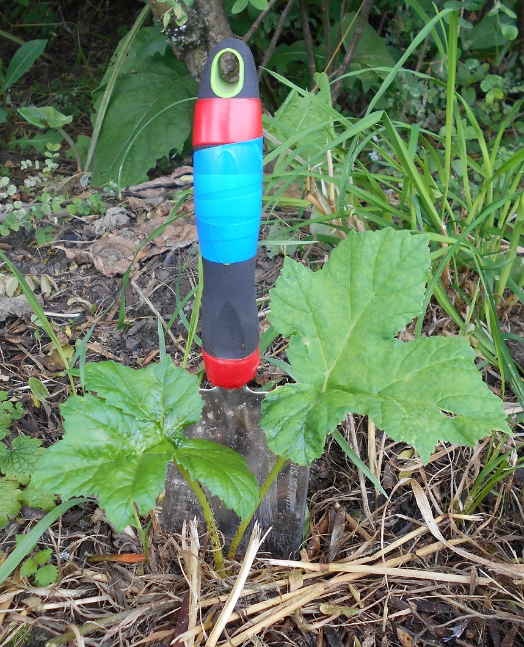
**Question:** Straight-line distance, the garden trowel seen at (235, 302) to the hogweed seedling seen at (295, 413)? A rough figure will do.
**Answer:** 8cm

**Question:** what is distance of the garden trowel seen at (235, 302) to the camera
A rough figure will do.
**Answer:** 38cm

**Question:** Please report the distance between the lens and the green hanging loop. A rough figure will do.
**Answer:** 33cm

